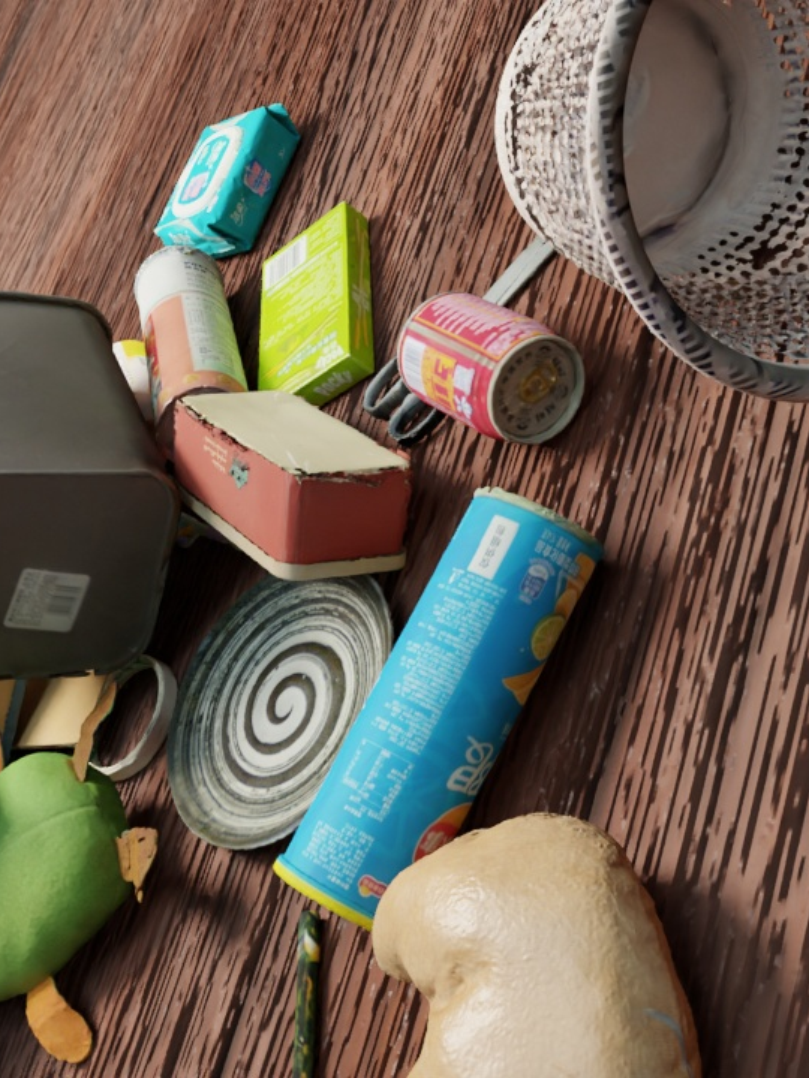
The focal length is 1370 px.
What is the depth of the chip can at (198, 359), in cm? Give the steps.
Edge pixels: (180, 247), (165, 447)
Real span across the line of sight ≈ 14.5 cm
Span in the image = √((180 - 165)² + (447 - 247)²) = 201 px
Distance = focal length × real span / span in the image = 1370 × 14.5 / 201 = 98.8 cm
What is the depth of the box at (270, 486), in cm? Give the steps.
Edge pixels: (174, 477), (411, 477)
Real span across the line of sight ≈ 14.0 cm
Span in the image = 411 - 174 = 237 px
Distance = focal length × real span / span in the image = 1370 × 14.0 / 237 = 80.9 cm
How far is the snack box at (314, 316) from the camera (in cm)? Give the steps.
Edge pixels: (325, 213), (324, 404)
Real span across the line of sight ≈ 13.2 cm
Span in the image = √((325 - 324)² + (404 - 213)²) = 191 px
Distance = focal length × real span / span in the image = 1370 × 13.2 / 191 = 94.7 cm
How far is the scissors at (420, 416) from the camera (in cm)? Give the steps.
Edge pixels: (546, 240), (387, 433)
Real span across the line of sight ≈ 15.2 cm
Span in the image = √((546 - 387)² + (433 - 240)²) = 250 px
Distance = focal length × real span / span in the image = 1370 × 15.2 / 250 = 83.3 cm
